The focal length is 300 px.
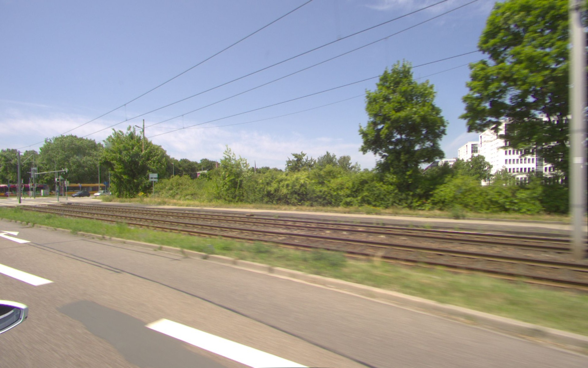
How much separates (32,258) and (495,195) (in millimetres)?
19461

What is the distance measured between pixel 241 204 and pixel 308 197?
7.42m

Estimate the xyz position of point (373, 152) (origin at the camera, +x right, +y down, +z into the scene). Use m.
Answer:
(5.52, -2.50, 21.04)

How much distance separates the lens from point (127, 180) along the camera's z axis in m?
44.0

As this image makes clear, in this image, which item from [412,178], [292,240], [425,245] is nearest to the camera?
[425,245]

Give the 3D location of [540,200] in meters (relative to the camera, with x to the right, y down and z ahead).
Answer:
(12.66, 0.52, 15.45)

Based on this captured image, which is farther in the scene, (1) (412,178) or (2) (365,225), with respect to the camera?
(1) (412,178)

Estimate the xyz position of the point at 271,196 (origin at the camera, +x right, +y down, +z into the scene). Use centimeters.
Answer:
(-200, 60, 2651)

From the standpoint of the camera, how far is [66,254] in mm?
7539

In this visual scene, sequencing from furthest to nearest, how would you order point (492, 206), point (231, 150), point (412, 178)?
point (231, 150), point (412, 178), point (492, 206)

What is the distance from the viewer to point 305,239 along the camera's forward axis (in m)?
9.94

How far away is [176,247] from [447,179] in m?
16.2

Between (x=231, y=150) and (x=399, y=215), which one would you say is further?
(x=231, y=150)

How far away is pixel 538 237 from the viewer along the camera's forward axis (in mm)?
9903

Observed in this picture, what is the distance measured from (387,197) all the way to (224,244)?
49.6ft

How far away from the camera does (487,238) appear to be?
9.86 meters

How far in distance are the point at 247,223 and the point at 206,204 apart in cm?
1750

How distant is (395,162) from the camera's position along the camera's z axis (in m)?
19.4

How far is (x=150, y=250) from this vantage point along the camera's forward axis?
26.2 feet

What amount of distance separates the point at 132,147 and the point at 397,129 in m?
36.8

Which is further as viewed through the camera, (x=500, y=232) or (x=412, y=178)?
(x=412, y=178)

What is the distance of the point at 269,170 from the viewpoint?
89.0ft

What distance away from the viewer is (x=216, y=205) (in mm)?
29838
